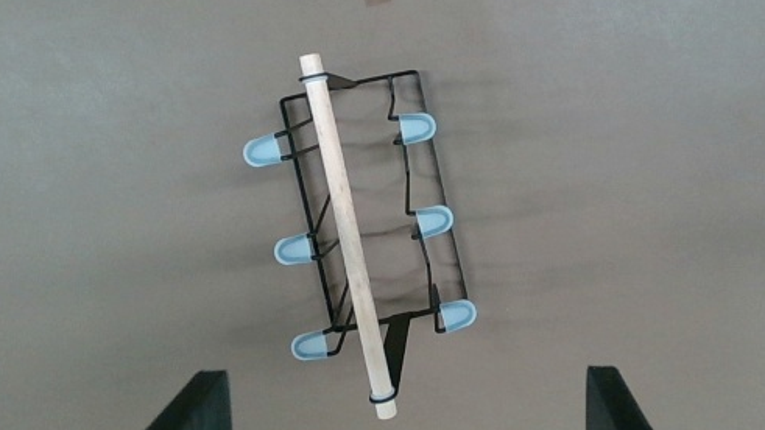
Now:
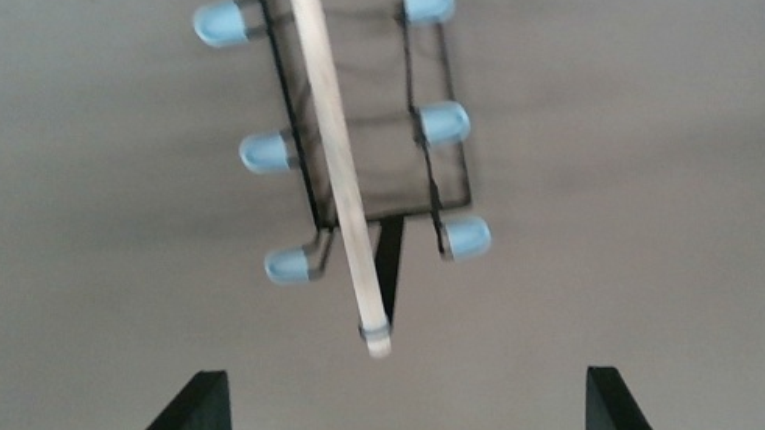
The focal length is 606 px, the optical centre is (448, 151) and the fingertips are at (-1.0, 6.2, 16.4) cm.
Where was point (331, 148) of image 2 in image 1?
[346, 242]
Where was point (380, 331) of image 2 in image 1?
[388, 399]
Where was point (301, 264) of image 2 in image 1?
[321, 343]
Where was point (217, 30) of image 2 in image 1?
[260, 157]
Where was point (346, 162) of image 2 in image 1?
[358, 252]
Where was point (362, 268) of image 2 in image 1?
[371, 342]
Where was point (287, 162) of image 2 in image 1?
[310, 258]
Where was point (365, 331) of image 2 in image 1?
[374, 399]
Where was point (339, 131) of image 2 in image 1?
[352, 229]
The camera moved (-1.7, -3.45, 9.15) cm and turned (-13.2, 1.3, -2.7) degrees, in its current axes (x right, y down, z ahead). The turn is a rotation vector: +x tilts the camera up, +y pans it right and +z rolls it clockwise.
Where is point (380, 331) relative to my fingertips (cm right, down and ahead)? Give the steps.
Match in image 1: (388, 399)
Lens distortion: small
Without the rotation = (388, 399) rotated by (13.2, -1.3, 2.7) degrees = (370, 245)
Disparity in y = 245 − 331 = -86 px
Pixels from centre = 245 − 151 = 94 px
Depth = (focal length × move down − pixels from centre × move ahead) ÷ disparity = (606 × (-3.45) − 94 × 9.15) ÷ (-86) = (-2090.7 − 860.1) ÷ (-86) = -2950.8 ÷ (-86) = 34.3 cm
Right of the camera = (x − centre x) × depth ÷ focal length = (380 − 448) × 34.3 ÷ 606 = -3.8 cm
Down from the camera = (y − centre y) × depth ÷ focal length = (331 − 151) × 34.3 ÷ 606 = 10.2 cm
Offset = (right, down, depth) − fingertips = (-3.8, 10.2, 34.3) − (-1.0, 6.2, 16.4) = (-2.8, 4.0, 17.9) cm
Would closing now pinch that exact spot? no
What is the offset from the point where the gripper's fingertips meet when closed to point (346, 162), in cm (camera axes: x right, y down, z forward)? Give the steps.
Match in image 1: (358, 252)
Lens distortion: small
Without the rotation = (358, 252) rotated by (13.2, -1.3, 2.7) degrees = (344, 107)
Disparity in y = 107 − 162 = -55 px
Pixels from centre = 107 − 151 = -44 px
Depth = (focal length × move down − pixels from centre × move ahead) ÷ disparity = (606 × (-3.45) − (-44) × 9.15) ÷ (-55) = (-2090.7 − (-402.6)) ÷ (-55) = -1688.1 ÷ (-55) = 30.7 cm
Right of the camera = (x − centre x) × depth ÷ focal length = (346 − 448) × 30.7 ÷ 606 = -5.2 cm
Down from the camera = (y − centre y) × depth ÷ focal length = (162 − 151) × 30.7 ÷ 606 = 0.6 cm
Offset = (right, down, depth) − fingertips = (-5.2, 0.6, 30.7) − (-1.0, 6.2, 16.4) = (-4.2, -5.6, 14.3) cm
Would closing now pinch that exact spot? no
